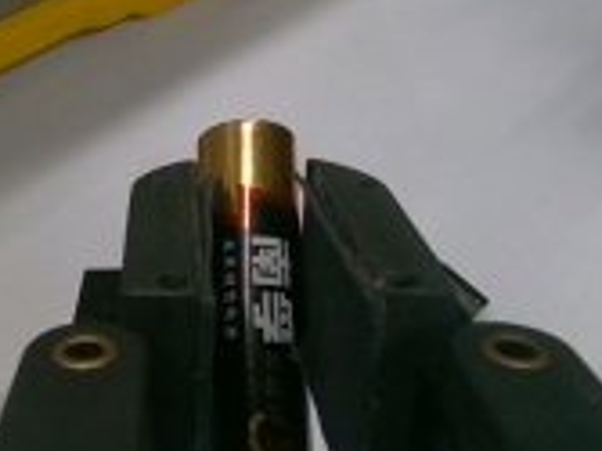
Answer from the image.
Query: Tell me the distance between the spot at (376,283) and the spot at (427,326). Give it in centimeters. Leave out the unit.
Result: 0.6
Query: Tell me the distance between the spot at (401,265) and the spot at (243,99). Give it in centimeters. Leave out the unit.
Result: 24.7
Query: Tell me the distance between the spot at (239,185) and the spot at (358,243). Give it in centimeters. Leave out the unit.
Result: 1.9
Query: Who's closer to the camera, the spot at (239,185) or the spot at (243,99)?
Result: spot at (239,185)
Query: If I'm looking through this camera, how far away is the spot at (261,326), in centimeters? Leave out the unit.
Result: 8.9
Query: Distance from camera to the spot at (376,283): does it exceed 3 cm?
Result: Yes.
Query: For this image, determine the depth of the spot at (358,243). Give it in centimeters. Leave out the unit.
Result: 7.9
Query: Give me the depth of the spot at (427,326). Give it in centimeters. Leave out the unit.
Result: 7.4
